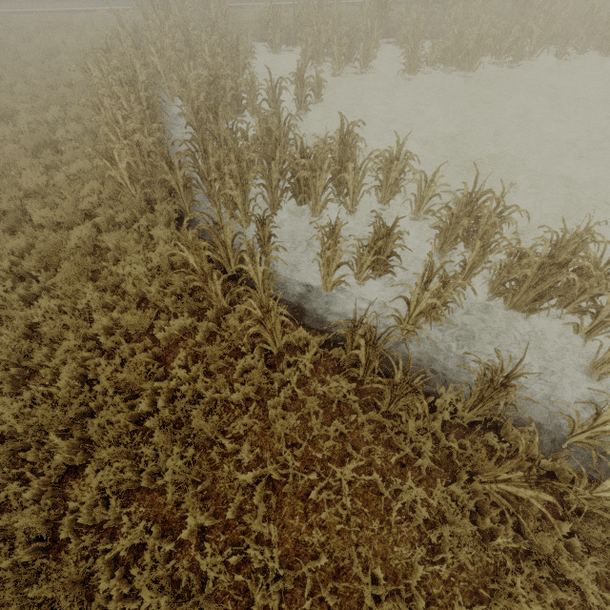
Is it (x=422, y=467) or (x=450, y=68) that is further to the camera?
(x=450, y=68)

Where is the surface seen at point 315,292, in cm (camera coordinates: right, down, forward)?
(22, -26, 626)

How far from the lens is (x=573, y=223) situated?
746 cm

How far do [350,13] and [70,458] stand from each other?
63.0 feet

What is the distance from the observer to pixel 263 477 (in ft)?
14.5

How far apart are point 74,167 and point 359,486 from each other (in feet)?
33.3

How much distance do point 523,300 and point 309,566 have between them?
531 centimetres

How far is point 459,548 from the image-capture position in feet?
11.8

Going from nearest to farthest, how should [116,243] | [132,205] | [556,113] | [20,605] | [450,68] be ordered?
[20,605]
[116,243]
[132,205]
[556,113]
[450,68]

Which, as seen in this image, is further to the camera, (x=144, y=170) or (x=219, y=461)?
(x=144, y=170)

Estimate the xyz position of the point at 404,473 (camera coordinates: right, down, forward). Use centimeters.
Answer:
(141, 239, 433)

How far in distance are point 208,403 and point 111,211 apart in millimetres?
5462

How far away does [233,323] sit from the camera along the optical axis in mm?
5059

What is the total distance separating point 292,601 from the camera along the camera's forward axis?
3.68m

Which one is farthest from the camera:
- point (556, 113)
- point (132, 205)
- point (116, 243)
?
point (556, 113)

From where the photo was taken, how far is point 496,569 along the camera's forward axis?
3.72m

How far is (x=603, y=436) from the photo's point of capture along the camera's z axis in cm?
401

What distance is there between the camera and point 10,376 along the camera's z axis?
207 inches

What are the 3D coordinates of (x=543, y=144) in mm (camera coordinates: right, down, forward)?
(7241, -4871, 9250)

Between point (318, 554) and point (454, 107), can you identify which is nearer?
point (318, 554)

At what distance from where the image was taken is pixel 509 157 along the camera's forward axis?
9.01 m

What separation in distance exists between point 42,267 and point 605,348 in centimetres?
1129

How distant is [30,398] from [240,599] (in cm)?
437
